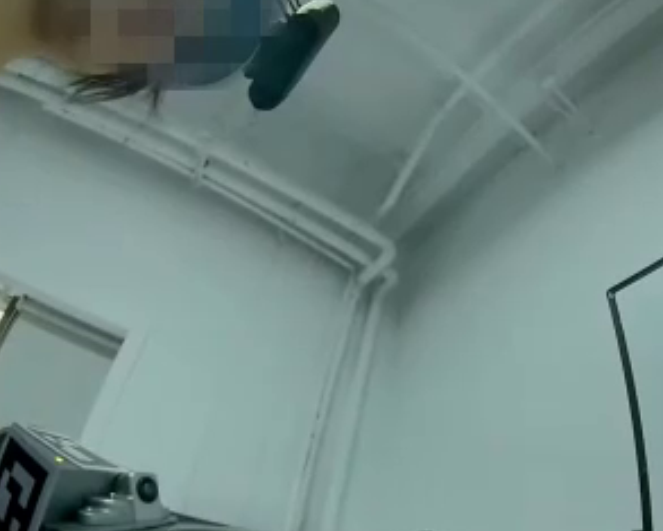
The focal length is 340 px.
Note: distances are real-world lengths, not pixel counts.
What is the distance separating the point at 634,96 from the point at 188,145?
228.1cm

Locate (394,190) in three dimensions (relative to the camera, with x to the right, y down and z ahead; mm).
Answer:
(354, -441, 2019)

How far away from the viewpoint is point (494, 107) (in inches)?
59.92

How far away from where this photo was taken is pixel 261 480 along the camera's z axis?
55.01 inches

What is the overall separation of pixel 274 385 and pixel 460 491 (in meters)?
1.045

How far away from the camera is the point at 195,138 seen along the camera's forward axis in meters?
1.897

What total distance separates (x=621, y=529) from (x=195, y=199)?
2.505m

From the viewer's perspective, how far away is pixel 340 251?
223.1 centimetres

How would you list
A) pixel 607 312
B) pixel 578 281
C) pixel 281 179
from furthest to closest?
1. pixel 281 179
2. pixel 578 281
3. pixel 607 312

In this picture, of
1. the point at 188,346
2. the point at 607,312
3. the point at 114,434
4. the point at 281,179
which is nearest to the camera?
the point at 607,312

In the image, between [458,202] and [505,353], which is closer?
[505,353]

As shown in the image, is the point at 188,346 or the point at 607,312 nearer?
the point at 607,312

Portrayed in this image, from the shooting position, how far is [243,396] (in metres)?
1.606

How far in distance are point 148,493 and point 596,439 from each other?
3.414 ft

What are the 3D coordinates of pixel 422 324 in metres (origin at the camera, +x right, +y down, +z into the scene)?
(0.526, 0.335, 1.948)

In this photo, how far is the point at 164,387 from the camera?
4.942ft

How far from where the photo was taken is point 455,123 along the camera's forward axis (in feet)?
6.865

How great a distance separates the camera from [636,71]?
1289 mm

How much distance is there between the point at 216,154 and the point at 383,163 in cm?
111.8

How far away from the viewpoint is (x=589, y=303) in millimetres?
960

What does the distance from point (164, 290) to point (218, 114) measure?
137.6 centimetres

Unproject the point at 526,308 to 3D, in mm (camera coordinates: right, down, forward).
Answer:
(783, 146, 1241)

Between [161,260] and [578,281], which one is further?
[161,260]
